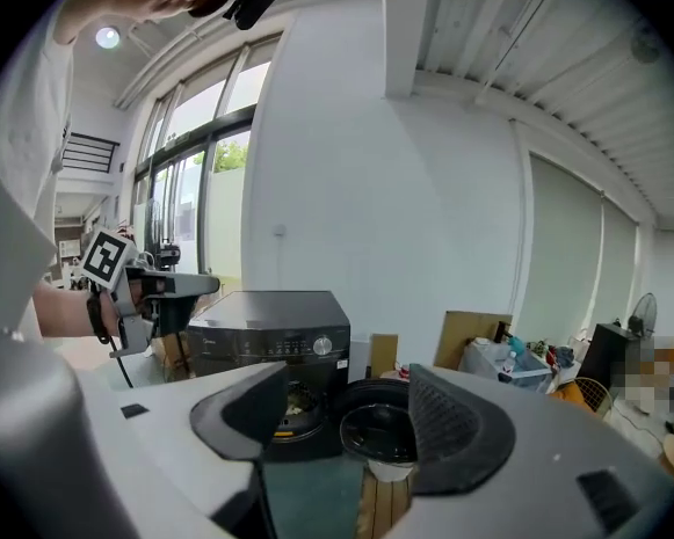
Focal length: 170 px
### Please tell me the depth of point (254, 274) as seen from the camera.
1.45 m.

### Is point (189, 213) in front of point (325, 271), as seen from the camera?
Nope.

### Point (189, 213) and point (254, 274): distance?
1.58 m.

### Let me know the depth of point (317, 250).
1.31 m.

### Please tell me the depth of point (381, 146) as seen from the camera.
1.12 m.

